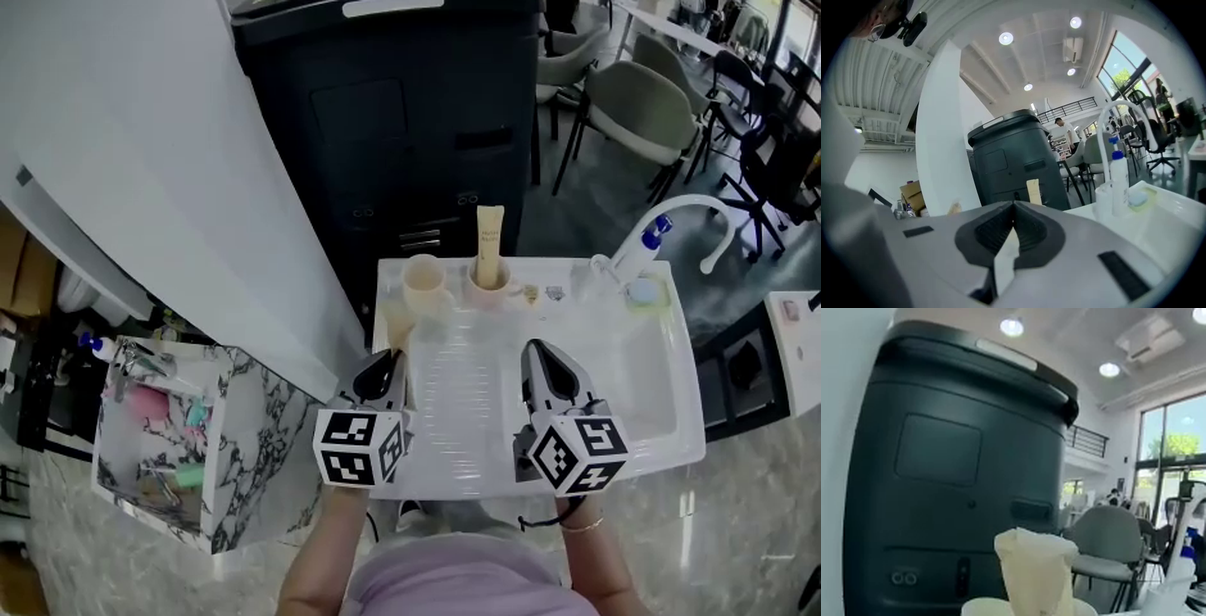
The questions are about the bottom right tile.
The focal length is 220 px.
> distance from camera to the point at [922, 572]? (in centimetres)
~37.8 cm.
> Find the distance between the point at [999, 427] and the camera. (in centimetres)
~48.6 cm.
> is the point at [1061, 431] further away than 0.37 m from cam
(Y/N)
Y.
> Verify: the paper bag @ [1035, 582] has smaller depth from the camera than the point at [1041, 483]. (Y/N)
Y.
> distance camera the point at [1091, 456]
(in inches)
~261.1 in.
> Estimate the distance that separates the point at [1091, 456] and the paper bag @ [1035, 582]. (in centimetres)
~693.8 cm.
